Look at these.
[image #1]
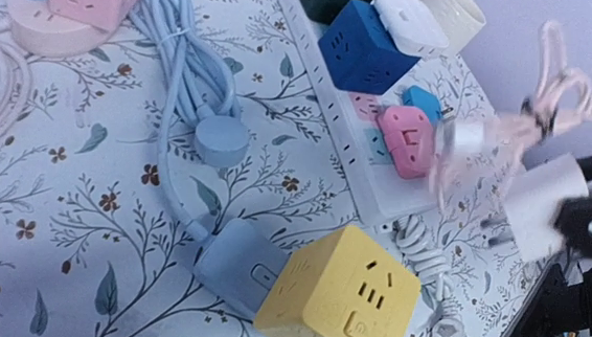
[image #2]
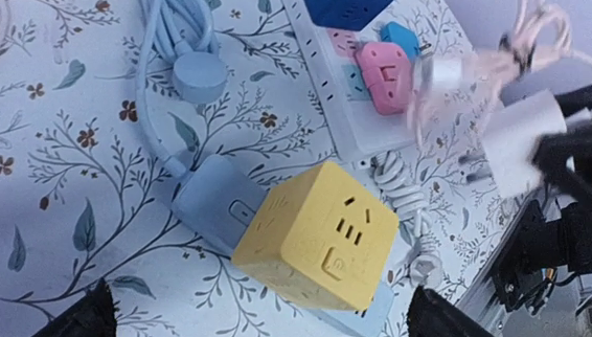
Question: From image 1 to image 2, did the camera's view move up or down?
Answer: down

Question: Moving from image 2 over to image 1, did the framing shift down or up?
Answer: up

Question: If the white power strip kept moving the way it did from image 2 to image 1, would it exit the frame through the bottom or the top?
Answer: the bottom

